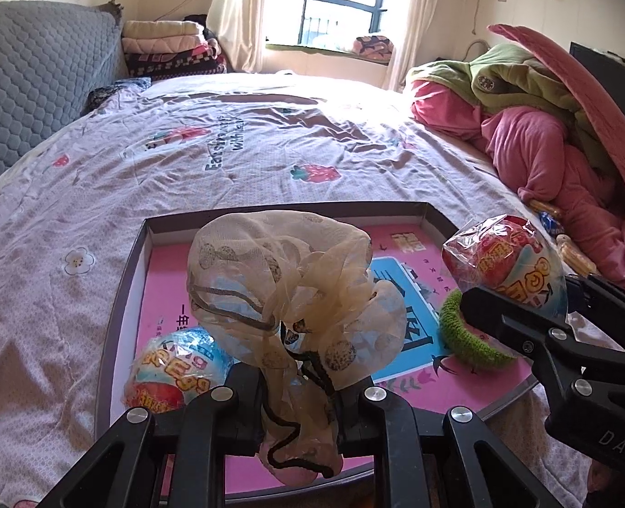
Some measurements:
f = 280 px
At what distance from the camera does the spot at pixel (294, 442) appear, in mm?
73 mm

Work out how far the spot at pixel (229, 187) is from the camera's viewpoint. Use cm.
33.2 cm

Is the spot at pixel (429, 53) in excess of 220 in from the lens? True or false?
false

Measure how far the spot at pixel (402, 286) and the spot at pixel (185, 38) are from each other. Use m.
1.798 m

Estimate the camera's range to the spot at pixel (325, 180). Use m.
0.375 m

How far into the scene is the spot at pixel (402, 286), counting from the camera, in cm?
23.4 cm

